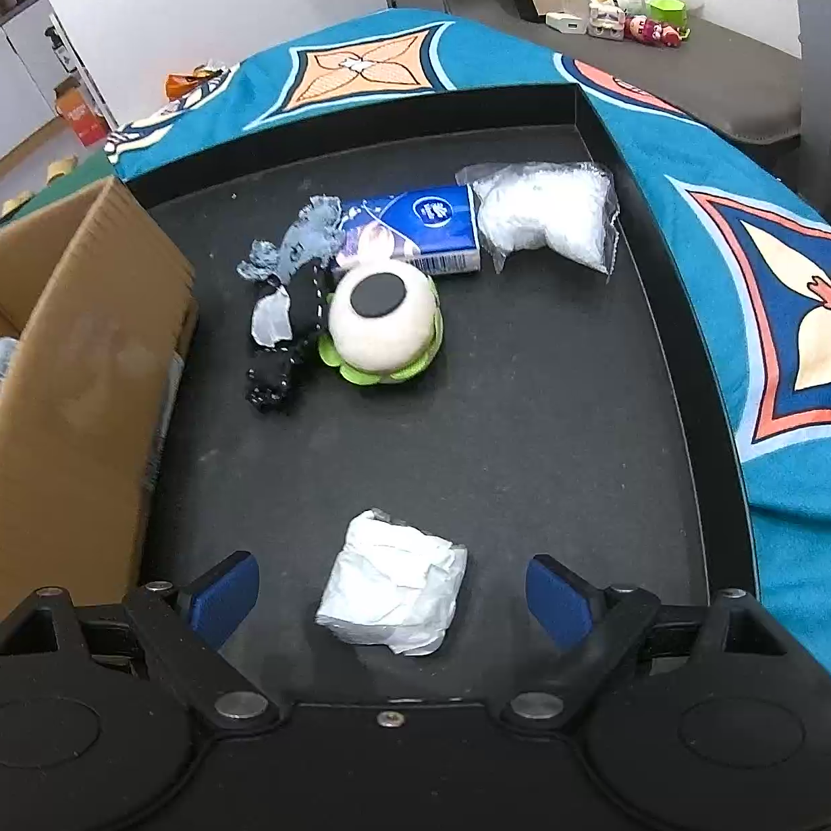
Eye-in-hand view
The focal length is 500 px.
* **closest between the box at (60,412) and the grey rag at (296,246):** The box.
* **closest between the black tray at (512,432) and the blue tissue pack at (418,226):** The black tray.
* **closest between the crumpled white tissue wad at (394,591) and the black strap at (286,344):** The crumpled white tissue wad.
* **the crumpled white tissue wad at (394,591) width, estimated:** 4 centimetres.
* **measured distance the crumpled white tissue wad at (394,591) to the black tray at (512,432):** 8 centimetres.
